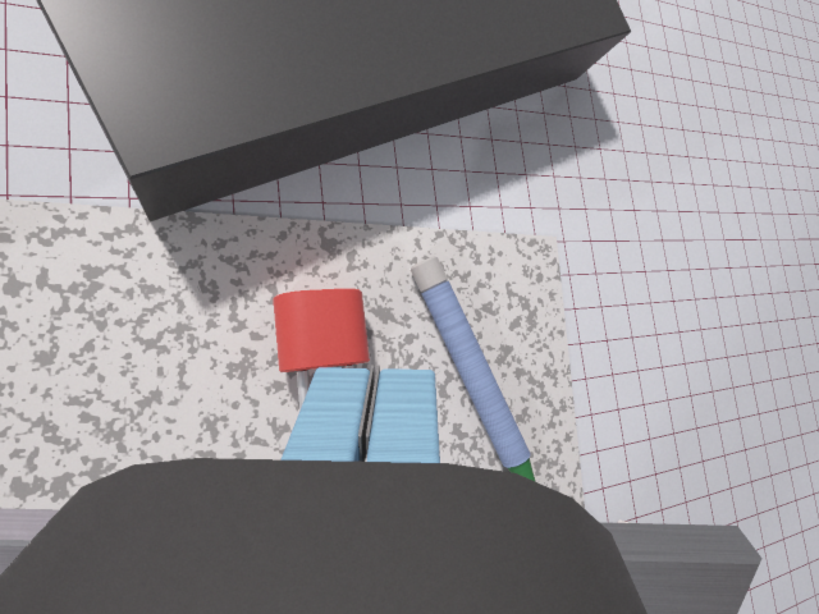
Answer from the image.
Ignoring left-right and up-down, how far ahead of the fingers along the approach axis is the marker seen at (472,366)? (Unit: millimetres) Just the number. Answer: 85
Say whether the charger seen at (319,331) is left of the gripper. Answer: yes
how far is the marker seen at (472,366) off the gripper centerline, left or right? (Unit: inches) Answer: 1.4 to the right
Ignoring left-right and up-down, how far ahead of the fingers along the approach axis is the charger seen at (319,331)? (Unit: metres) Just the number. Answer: 0.059
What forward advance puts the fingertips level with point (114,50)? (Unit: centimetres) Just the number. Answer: 6.8
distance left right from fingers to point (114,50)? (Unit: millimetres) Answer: 88 to the left
